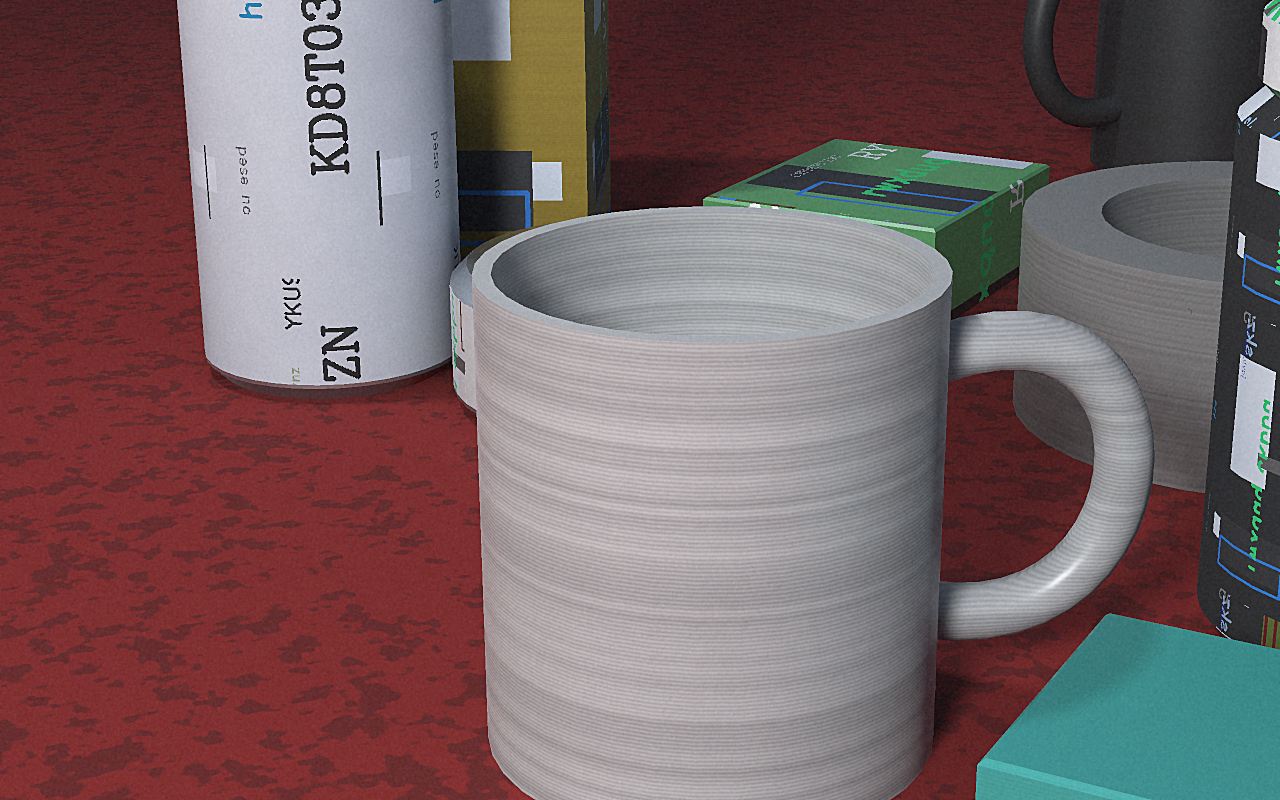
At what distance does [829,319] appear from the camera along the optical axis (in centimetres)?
38.4

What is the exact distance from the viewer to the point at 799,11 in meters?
1.06

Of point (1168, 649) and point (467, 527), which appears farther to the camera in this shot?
point (467, 527)

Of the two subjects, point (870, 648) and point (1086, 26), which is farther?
point (1086, 26)

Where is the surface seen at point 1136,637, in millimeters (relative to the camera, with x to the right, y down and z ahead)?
(77, 37, 337)

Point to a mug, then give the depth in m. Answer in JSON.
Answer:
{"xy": [747, 500], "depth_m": 0.324}

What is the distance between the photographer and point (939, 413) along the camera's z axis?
34.5cm

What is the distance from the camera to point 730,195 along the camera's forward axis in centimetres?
60.7

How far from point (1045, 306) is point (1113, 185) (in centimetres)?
5.6

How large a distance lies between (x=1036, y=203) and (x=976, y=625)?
178 millimetres

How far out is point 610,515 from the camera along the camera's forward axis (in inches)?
12.93

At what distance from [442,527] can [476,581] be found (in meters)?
0.03

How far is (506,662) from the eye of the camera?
355 mm

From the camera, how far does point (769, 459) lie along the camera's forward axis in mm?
322

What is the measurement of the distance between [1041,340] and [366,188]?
0.21 meters

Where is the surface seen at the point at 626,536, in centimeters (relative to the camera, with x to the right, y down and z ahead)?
(-0.2, 2.0, 32.9)

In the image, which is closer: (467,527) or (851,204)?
(467,527)

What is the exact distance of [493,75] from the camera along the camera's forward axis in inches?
22.95
